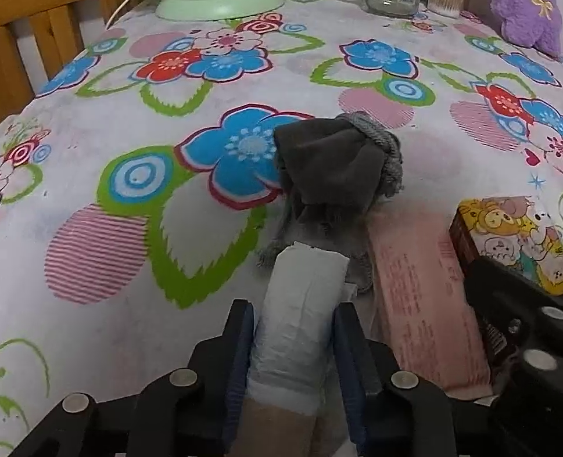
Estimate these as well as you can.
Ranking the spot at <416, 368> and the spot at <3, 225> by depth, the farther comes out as the spot at <3, 225>.
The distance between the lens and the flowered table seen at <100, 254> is 15.3 cm.
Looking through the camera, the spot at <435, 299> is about 12.9 cm away.
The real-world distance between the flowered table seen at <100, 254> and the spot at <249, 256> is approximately 7.1 cm.
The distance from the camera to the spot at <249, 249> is 15.6 cm.
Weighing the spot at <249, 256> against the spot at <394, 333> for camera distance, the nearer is the spot at <394, 333>.
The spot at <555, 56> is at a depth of 38.1 cm.
